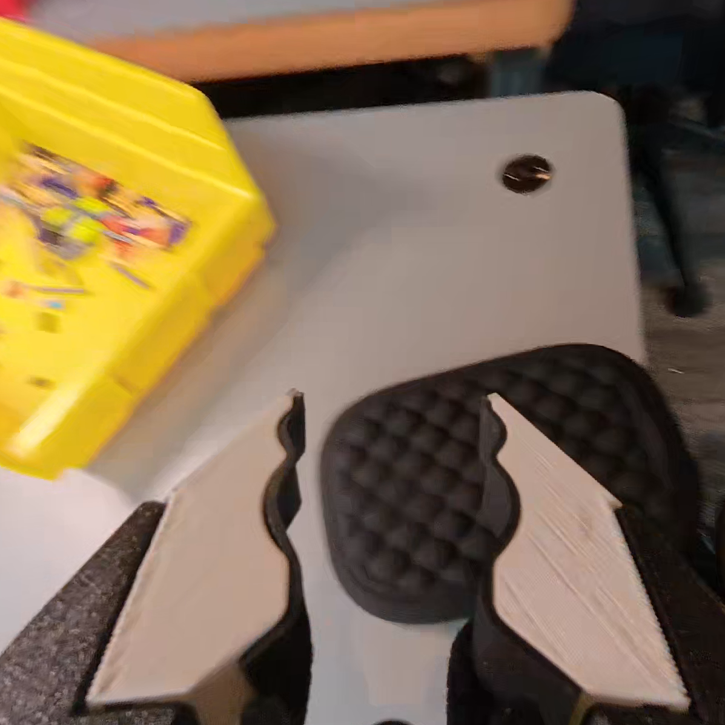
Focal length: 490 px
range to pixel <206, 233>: 309 mm
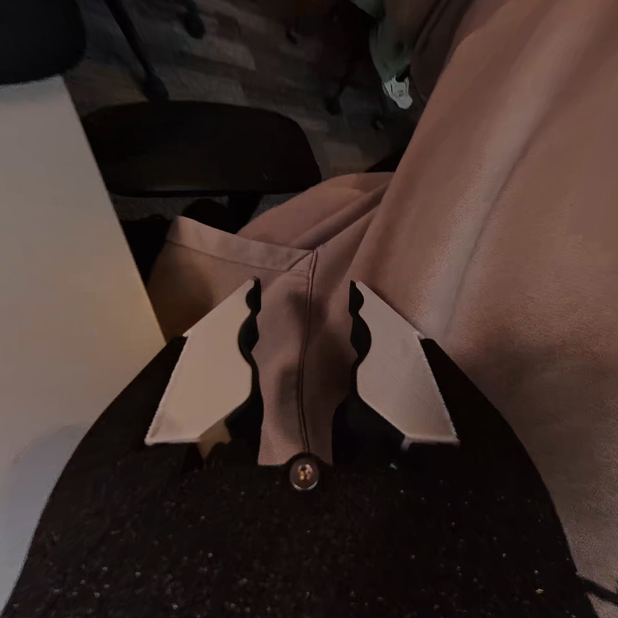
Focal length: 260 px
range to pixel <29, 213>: 122 mm
